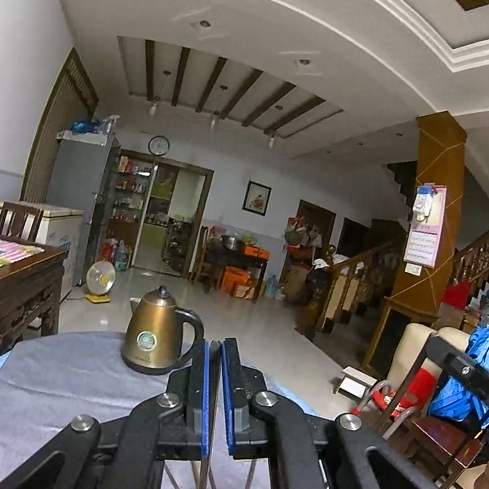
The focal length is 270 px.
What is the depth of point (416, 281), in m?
1.815
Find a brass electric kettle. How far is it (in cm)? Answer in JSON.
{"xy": [155, 330], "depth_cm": 69.0}
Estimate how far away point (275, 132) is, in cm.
386.2
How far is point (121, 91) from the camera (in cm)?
316.9
